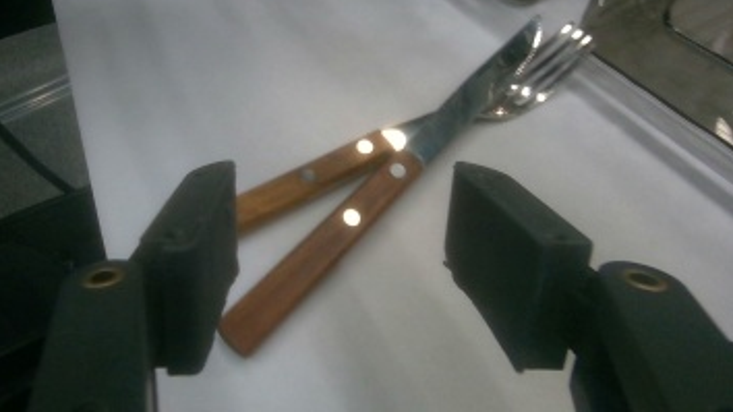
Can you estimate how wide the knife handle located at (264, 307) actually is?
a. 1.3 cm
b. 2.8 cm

a. 1.3 cm

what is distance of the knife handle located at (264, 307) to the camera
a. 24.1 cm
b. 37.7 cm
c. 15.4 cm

c. 15.4 cm

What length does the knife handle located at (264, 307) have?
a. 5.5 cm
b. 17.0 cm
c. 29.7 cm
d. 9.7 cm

d. 9.7 cm

